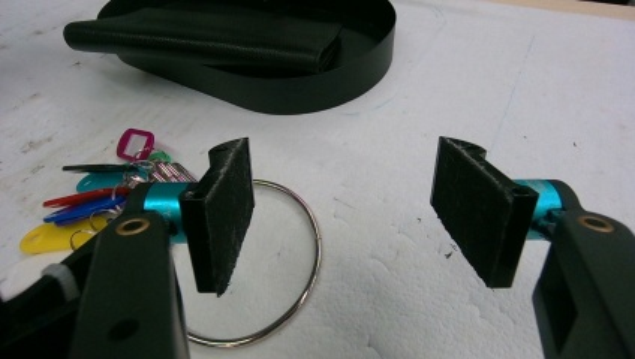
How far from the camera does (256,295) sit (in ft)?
0.481

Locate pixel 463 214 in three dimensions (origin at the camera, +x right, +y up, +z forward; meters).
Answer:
(0.042, -0.010, 0.093)

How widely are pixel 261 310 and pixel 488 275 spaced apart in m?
0.096

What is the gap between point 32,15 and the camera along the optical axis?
41.0 cm

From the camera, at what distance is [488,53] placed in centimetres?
25.2

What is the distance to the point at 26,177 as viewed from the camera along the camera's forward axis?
0.710 ft

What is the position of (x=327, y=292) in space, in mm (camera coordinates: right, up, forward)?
(5, -50, 144)

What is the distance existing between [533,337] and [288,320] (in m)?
0.097

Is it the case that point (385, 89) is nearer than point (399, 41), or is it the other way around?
point (385, 89)

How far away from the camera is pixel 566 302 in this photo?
0.063 m

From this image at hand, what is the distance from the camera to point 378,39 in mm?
274

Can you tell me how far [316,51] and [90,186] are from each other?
15.7cm

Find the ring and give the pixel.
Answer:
[300, 284]

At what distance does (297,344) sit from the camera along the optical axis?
13.2cm

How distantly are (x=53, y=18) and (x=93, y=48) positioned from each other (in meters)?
0.258

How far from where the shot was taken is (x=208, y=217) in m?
0.075

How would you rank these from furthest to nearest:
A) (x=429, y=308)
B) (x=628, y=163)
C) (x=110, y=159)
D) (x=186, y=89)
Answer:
(x=186, y=89) → (x=110, y=159) → (x=628, y=163) → (x=429, y=308)

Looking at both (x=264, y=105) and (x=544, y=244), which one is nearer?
(x=544, y=244)
